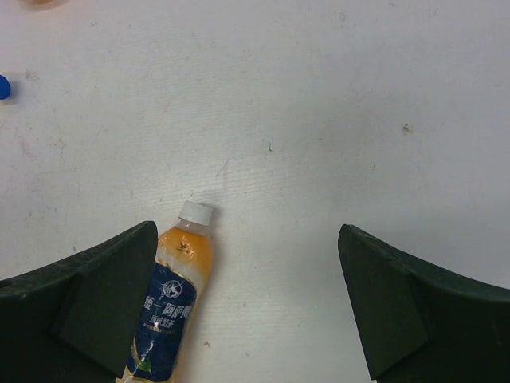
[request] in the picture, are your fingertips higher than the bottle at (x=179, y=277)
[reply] Yes.
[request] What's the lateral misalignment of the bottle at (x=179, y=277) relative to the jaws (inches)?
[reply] 2.6 in to the left.
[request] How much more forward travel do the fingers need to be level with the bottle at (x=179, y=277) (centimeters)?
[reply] 4.5 cm.
